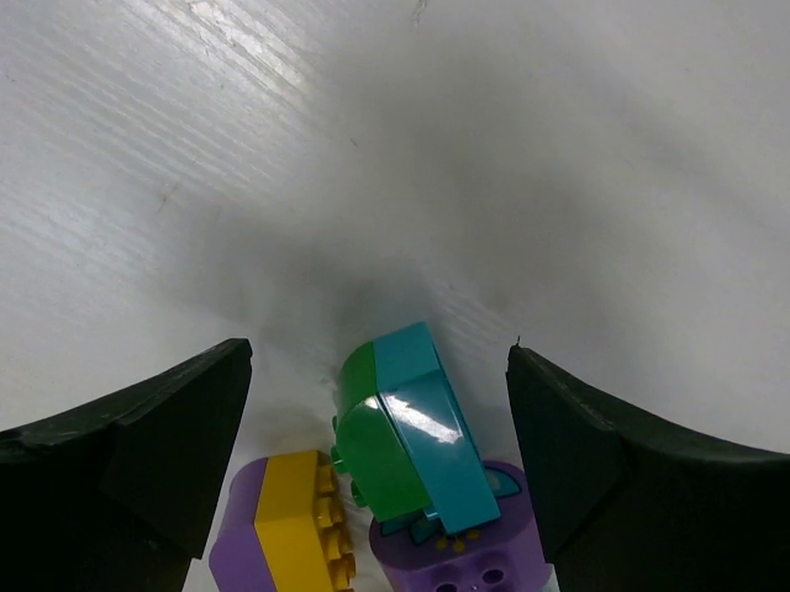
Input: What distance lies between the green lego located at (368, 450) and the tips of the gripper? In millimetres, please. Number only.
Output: 29
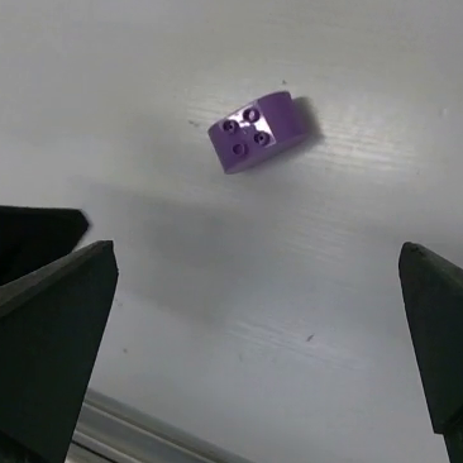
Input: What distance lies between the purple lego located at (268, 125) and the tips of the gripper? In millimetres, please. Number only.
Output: 170
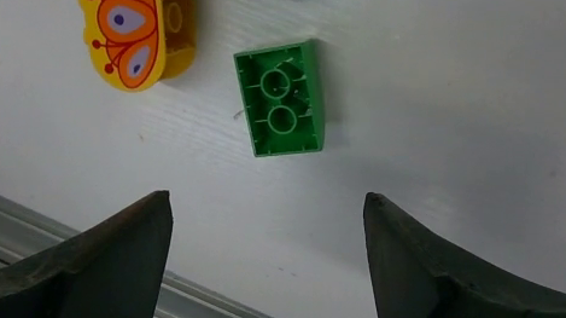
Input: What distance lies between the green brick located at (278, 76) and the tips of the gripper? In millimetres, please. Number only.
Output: 78
